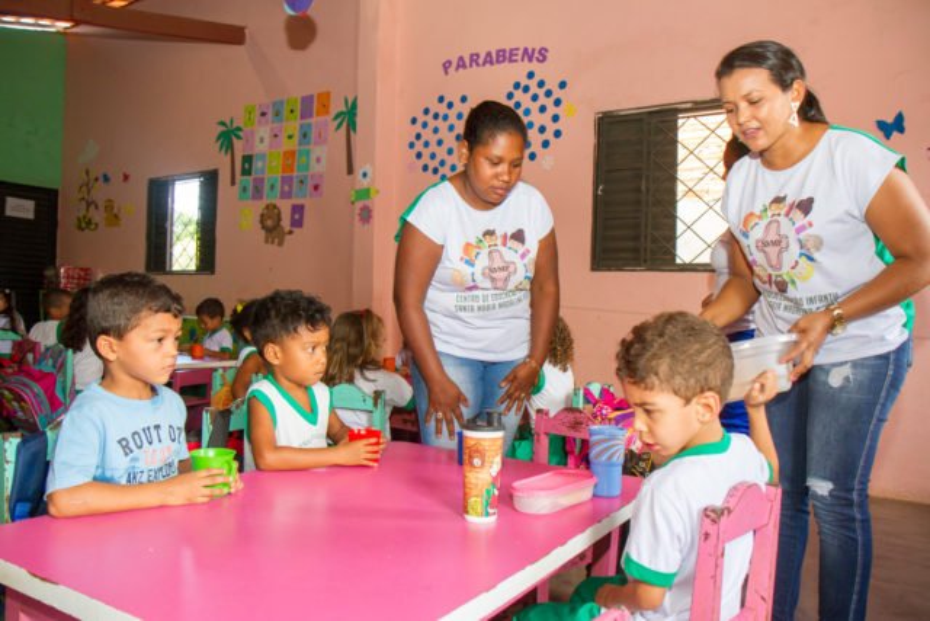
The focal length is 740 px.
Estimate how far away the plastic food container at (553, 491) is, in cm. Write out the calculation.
Endpoints: (512, 503), (595, 478)
Actual size ≈ 16.2 cm
Apparent size = sqrt((595 - 512)^2 + (503 - 478)^2) = 87 px
Depth = focal length * actual size / apparent size = 740 * 16.2 / 87 = 137.8 cm
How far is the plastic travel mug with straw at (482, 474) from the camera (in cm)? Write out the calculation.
Endpoints: (482, 412), (482, 523)
Actual size ≈ 18.8 cm
Apparent size = 523 - 412 = 111 px
Depth = focal length * actual size / apparent size = 740 * 18.8 / 111 = 125.3 cm
